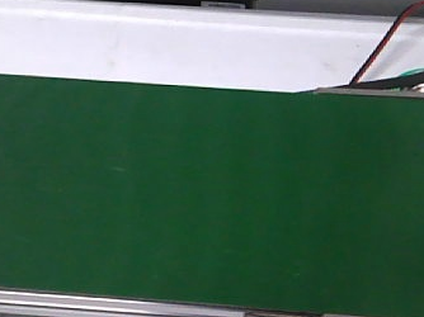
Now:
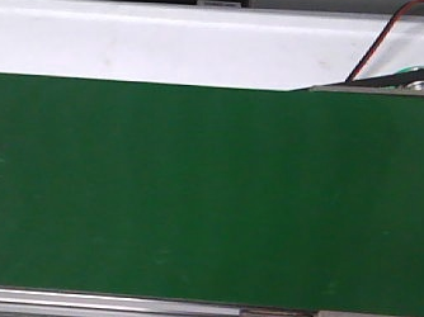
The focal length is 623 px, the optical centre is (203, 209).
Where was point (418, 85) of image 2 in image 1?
[423, 87]
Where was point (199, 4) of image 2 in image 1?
[203, 5]
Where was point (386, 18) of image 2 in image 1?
[391, 20]
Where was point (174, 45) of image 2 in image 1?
[178, 46]
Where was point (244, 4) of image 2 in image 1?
[248, 5]
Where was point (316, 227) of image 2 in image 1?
[321, 230]
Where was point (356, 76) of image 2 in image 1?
[360, 78]
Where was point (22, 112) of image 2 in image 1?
[26, 113]
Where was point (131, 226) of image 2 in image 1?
[135, 228]
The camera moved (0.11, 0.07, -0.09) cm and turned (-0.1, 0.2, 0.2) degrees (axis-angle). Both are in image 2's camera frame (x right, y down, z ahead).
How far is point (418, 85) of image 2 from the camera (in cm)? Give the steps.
In image 1: (423, 87)
Lens distortion: small
Corrected for the turn = (423, 87) rotated by (0.1, -0.2, -0.2) degrees = (420, 85)
Disparity in x = 420 - 418 = 2 px, too small to triangulate
Depth ≈ 37.5 cm
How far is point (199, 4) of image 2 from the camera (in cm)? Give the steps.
In image 1: (203, 5)
Lens distortion: small
Corrected for the turn = (203, 5) rotated by (0.1, -0.2, -0.2) degrees = (200, 4)
Disparity in x = 200 - 199 = 1 px, too small to triangulate
Depth ≈ 55.0 cm
